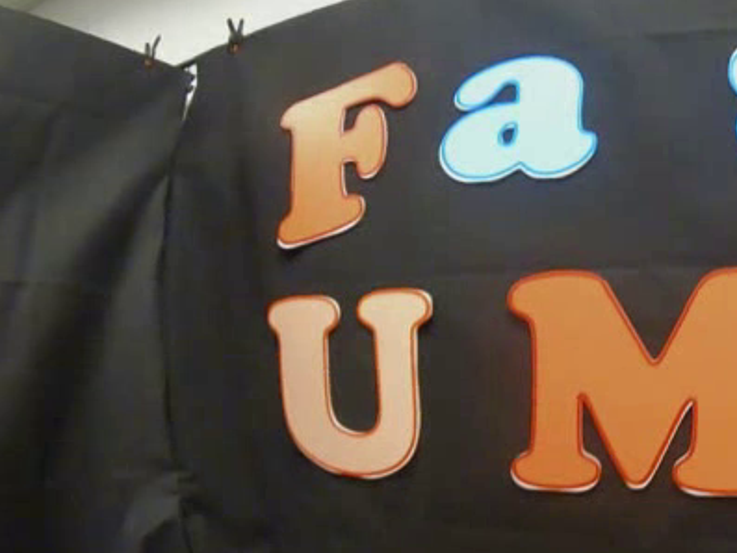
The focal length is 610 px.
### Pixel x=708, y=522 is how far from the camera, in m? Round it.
0.59 m

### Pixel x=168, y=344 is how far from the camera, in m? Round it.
1.13 m

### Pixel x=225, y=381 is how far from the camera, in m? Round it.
1.07 m

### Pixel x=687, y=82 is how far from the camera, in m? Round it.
0.69 m

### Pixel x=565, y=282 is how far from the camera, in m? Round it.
0.74 m

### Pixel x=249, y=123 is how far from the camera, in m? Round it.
1.14 m

